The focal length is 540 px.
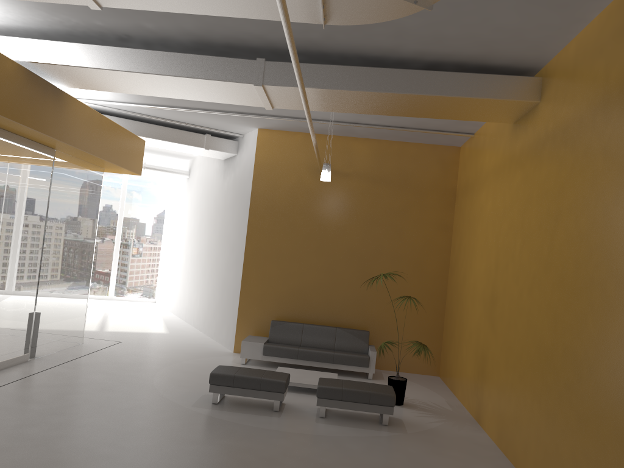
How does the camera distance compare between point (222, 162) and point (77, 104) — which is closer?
point (77, 104)

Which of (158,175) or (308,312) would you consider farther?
(158,175)

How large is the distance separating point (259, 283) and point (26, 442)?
590 cm

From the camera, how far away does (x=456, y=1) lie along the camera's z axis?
4955mm

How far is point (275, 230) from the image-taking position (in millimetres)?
10756

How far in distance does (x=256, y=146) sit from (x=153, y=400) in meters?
5.60

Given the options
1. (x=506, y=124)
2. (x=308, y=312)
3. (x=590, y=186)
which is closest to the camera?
(x=590, y=186)

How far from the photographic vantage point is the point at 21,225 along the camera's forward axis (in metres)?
7.76

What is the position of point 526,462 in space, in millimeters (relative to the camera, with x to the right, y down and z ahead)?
(2200, 2337, 5535)

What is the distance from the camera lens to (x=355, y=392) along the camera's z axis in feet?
22.5

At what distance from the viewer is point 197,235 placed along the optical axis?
1411 centimetres

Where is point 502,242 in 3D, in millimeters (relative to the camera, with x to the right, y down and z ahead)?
(2529, 109, 7176)

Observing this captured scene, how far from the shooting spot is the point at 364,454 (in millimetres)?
5755

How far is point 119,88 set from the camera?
734cm

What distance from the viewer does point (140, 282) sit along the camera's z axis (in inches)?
696

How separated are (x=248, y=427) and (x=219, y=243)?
658cm

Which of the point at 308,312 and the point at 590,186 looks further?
the point at 308,312

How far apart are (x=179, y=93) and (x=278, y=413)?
4400 mm

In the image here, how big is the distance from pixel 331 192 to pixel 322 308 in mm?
2294

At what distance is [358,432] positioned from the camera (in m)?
6.47

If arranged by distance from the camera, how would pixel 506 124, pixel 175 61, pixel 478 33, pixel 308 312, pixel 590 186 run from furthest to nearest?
pixel 308 312, pixel 506 124, pixel 175 61, pixel 478 33, pixel 590 186

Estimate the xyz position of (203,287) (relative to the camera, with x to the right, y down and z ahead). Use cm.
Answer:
(-261, 129, 1305)

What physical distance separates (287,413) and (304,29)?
15.3ft
